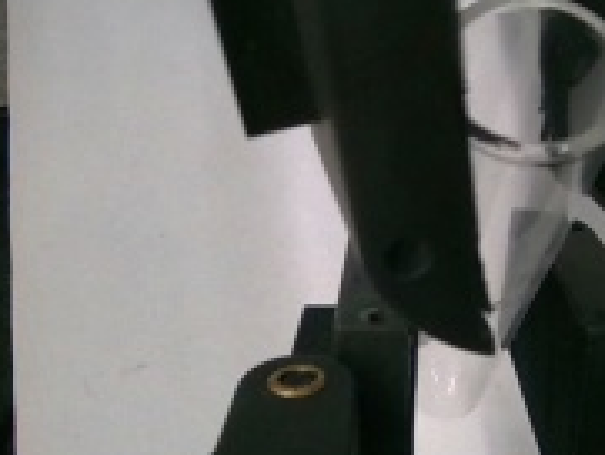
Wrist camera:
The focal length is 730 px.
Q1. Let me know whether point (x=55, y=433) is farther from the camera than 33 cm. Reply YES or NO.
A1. NO

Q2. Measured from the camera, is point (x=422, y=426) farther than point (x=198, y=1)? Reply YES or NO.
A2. NO

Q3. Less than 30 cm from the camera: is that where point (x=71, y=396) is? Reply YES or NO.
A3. YES

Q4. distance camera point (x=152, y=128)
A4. 21.1 cm

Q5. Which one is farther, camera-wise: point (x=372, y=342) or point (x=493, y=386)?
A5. point (x=493, y=386)

